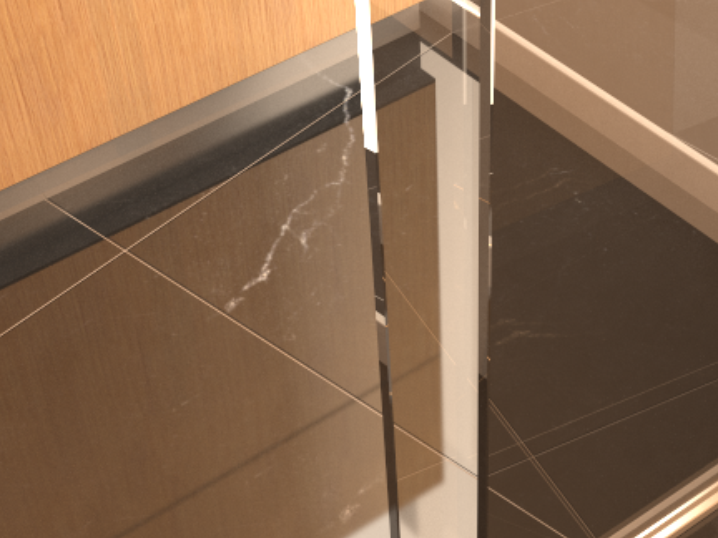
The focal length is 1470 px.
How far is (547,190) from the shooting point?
1.50 metres

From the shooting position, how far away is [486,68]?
1.36 meters

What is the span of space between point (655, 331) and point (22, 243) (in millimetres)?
1348

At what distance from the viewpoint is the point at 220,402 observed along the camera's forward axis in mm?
2394

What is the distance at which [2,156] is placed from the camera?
2.63m

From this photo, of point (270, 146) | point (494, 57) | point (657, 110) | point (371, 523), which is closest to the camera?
point (494, 57)

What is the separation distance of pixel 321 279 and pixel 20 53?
25.0 inches

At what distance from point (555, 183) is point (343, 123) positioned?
1.46m

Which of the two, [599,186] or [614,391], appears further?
[614,391]

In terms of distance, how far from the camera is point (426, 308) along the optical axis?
1536 millimetres

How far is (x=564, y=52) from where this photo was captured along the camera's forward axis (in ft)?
4.60

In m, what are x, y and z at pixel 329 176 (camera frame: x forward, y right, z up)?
(2.81, -0.05, 0.17)

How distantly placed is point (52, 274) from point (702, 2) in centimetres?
148

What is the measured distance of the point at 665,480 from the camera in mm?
2043

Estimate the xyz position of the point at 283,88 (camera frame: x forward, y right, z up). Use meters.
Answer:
(3.03, -0.15, 0.36)

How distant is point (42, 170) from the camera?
2.70 meters

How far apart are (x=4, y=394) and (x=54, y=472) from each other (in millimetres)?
205

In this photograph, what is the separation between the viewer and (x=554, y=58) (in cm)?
140

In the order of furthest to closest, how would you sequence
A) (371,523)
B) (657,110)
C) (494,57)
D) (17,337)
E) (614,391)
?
(17,337), (371,523), (614,391), (657,110), (494,57)

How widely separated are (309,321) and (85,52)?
2.02ft

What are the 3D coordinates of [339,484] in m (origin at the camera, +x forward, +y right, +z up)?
(2.25, -0.03, -0.33)

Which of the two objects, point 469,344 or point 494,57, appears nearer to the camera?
point 494,57

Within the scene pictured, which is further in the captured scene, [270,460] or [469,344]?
[270,460]
